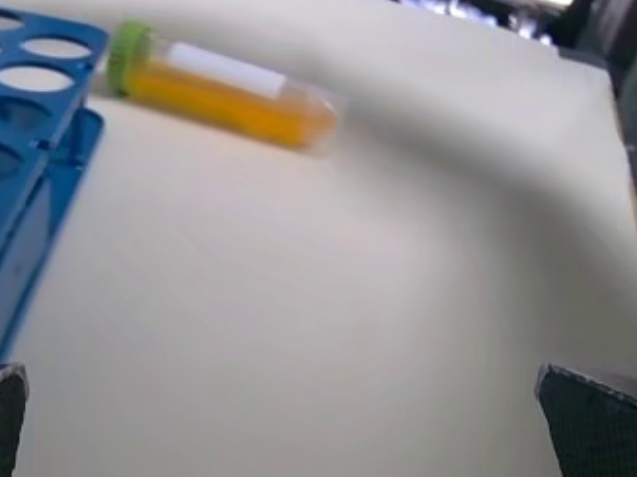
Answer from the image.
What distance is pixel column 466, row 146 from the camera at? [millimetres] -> About 437 mm
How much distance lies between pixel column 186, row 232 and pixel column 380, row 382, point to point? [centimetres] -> About 9.7 cm
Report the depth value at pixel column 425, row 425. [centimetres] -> About 23.5 cm
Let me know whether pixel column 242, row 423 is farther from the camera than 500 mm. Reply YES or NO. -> NO
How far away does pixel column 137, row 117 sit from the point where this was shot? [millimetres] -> About 369 mm
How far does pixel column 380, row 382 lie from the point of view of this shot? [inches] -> About 9.7 in
